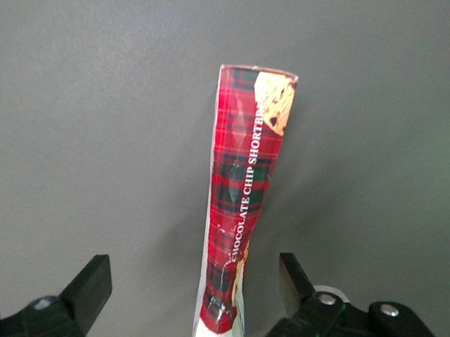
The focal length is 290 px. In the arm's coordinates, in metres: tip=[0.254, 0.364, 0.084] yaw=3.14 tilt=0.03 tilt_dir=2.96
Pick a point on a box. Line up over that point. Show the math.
Box: at (242, 202)
Where the gripper would land: (196, 205)
Gap right in the image ≈ 0.027 m
Gap up in the image ≈ 0.031 m
Image right, in the arm's axes = (cos(yaw), sin(yaw)) = (cos(3.14), sin(3.14)) = (-1.000, 0.002)
Image up, in the arm's axes = (-sin(yaw), cos(yaw)) = (-0.002, -1.000)
Move = gap right × image right + gap up × image up = 0.027 × (-1.000, 0.002) + 0.031 × (-0.002, -1.000) = (-0.027, -0.031) m
Target = tip + move = (0.254, 0.364) + (-0.027, -0.031) = (0.227, 0.333) m
Length of the move = √((-0.027)² + (-0.031)²) = 0.041 m
Lined up already (within 0.02 m)? 0.041 ≥ 0.02, so no
